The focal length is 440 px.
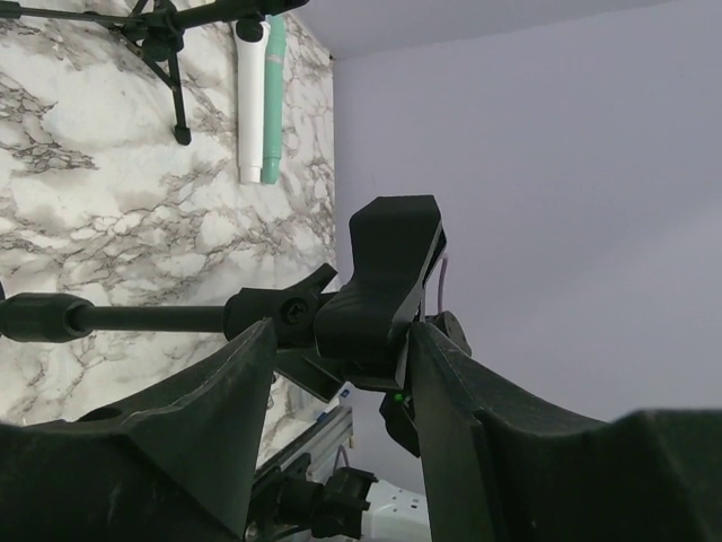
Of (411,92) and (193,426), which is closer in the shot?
(193,426)

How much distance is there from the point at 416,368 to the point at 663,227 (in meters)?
0.80

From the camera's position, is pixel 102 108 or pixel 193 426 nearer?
pixel 193 426

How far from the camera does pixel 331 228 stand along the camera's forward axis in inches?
35.11

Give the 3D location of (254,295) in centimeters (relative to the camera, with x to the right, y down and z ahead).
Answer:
(-4.6, 0.8, 18.4)

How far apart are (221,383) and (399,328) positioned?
63 mm

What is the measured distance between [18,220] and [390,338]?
13.04 inches

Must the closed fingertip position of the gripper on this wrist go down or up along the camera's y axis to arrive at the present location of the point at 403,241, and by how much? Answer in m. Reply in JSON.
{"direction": "up", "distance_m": 0.032}

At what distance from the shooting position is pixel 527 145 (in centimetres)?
82.3

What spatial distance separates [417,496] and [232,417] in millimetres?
620

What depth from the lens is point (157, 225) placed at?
45.2cm

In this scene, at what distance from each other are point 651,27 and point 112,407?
0.97 meters

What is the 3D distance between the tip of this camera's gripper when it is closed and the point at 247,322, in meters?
0.05

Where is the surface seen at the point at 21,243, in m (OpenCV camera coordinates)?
(-0.255, -0.025, 0.326)

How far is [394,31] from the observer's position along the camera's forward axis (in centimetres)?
82.2

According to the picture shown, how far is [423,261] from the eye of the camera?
0.16m

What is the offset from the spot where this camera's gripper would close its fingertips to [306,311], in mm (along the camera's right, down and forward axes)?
(-16, -5, 25)

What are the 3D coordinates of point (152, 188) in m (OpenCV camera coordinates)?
(-0.215, -0.090, 0.447)

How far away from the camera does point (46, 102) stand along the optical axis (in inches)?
13.53

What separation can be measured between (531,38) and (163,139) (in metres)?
0.70

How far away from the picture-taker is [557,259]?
0.81m

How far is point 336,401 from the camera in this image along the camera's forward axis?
904 millimetres

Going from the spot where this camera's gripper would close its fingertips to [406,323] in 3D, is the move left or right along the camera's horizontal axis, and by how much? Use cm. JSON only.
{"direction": "right", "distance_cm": 2.0}

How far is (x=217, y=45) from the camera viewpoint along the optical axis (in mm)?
547

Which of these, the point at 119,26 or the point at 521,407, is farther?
the point at 119,26

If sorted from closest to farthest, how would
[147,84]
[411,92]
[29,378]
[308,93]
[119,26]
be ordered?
[29,378], [119,26], [147,84], [308,93], [411,92]

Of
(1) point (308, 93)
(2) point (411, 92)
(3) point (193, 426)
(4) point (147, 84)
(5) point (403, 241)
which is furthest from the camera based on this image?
(2) point (411, 92)
